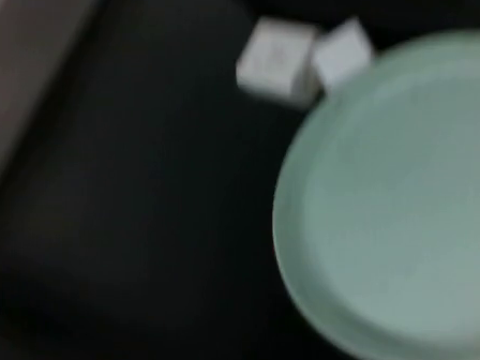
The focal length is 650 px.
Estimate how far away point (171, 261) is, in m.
0.445
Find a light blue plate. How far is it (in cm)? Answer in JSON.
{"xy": [453, 192], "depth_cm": 35.8}
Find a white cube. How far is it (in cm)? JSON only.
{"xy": [274, 63], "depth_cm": 43.1}
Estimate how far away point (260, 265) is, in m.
0.406
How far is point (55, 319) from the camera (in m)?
0.486
